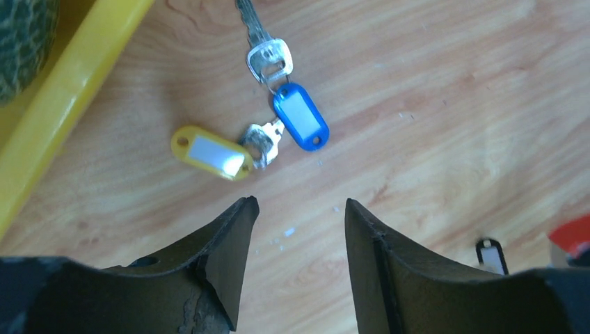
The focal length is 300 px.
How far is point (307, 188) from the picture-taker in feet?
0.688

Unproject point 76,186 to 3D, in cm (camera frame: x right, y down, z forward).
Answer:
(-12.1, 0.9, 16.1)

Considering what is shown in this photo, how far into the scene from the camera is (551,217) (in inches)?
12.67

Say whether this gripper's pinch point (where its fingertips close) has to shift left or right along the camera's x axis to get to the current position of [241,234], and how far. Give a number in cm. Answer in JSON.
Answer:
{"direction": "left", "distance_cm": 2.2}

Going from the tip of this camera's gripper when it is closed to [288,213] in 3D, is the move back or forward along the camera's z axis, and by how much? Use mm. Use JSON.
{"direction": "forward", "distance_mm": 61}

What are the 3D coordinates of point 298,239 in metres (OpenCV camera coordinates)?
(-0.001, 0.051, 0.220)

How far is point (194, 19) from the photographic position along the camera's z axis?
0.510ft

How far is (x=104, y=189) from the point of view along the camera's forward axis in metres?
0.166

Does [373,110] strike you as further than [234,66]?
Yes

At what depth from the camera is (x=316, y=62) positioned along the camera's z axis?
7.25 inches

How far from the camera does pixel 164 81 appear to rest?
0.160m

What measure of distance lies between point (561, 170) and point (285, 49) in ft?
1.015

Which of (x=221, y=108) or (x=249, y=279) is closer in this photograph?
(x=221, y=108)

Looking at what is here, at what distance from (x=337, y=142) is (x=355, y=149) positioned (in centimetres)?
1.6

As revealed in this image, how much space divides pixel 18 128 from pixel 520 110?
1.063 feet

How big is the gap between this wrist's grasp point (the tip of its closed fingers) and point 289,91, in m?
0.070

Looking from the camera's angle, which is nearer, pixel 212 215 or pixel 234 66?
pixel 234 66

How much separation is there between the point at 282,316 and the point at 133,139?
17.2 cm

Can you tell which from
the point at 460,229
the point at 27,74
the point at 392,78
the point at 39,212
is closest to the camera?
the point at 27,74

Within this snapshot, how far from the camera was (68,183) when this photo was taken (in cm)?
16.0

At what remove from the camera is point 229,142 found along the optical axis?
17.8cm

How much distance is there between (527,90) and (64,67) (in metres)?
0.311

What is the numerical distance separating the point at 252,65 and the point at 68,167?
0.368 feet

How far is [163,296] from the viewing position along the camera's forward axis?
5.3 centimetres

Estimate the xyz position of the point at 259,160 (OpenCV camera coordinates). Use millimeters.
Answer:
(-26, -6, 190)

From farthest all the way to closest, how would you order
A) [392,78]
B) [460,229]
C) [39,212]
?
1. [460,229]
2. [392,78]
3. [39,212]

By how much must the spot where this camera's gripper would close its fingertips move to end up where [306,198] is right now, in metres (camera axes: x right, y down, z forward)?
(0.006, 0.003, 0.062)
